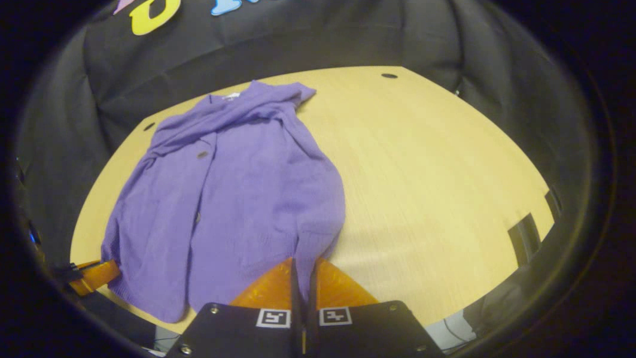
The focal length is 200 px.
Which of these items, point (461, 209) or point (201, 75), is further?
point (201, 75)

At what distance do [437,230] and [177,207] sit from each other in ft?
1.005

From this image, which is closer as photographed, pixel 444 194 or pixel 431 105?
pixel 444 194

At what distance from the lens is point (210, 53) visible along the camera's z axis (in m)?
0.433

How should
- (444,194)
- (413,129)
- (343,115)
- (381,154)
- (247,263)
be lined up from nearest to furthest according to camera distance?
(247,263) < (444,194) < (381,154) < (413,129) < (343,115)

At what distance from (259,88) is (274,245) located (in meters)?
0.421

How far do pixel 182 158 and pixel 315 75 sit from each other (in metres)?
0.463

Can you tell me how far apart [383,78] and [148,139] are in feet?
2.311

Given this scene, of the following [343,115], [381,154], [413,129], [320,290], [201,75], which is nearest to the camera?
[320,290]

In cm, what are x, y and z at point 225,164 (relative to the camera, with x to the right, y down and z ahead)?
(-13.2, -2.3, 25.2)

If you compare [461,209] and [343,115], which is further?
[343,115]

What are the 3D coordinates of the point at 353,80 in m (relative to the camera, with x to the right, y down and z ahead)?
(0.102, -0.303, 0.454)

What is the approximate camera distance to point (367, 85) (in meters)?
0.418

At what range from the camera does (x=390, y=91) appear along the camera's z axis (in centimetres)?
39.0

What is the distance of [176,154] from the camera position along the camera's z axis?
28.3cm

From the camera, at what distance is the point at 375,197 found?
0.662 ft

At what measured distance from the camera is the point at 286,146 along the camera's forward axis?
0.861 feet

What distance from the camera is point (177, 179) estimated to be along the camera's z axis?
0.771 feet

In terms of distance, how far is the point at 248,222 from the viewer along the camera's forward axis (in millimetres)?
187

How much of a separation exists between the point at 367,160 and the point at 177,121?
372 millimetres

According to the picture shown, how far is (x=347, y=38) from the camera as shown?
466 millimetres

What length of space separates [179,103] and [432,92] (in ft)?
2.827

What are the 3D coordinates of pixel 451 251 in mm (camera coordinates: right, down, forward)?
(137, 83, 146)
